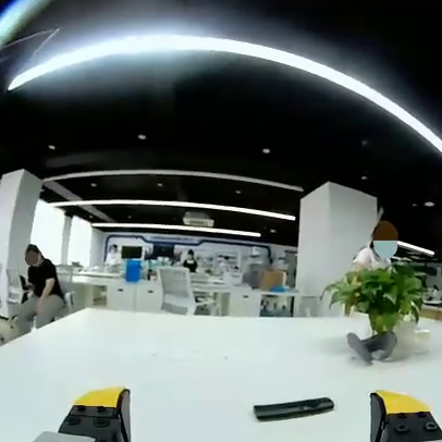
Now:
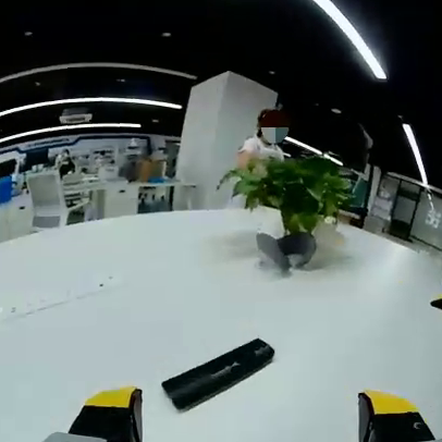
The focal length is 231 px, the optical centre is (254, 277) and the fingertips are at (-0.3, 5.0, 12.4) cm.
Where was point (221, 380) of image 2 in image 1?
[293, 413]
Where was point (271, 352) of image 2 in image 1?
[332, 405]
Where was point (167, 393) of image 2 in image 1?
[255, 411]
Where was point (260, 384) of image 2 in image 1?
[320, 422]
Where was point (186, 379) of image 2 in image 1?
[270, 407]
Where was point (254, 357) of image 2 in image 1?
[319, 405]
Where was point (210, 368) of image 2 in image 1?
[287, 405]
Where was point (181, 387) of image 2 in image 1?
[265, 410]
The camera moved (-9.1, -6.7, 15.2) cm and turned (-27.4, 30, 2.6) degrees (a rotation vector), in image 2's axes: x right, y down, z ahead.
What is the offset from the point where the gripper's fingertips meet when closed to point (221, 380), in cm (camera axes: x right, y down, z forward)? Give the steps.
Match in image 1: (293, 413)
Lens distortion: too large to triangulate
Estimated depth ≈ 23.6 cm
Right of the camera ≈ -3.6 cm
Down from the camera ≈ 11.5 cm
Offset = (right, down, depth) - fingertips = (-3.6, 11.5, 23.6) - (-0.3, 5.0, 12.4) = (-3.3, 6.5, 11.2) cm
Between the fingers? no
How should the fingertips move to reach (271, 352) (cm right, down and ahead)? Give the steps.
Match in image 1: (332, 405)
Lens distortion: too large to triangulate
Estimated depth ≈ 29.0 cm
Right of the camera ≈ 2.3 cm
Down from the camera ≈ 9.8 cm
Offset = (right, down, depth) - fingertips = (2.3, 9.8, 29.0) - (-0.3, 5.0, 12.4) = (2.6, 4.8, 16.6) cm
Between the fingers? no
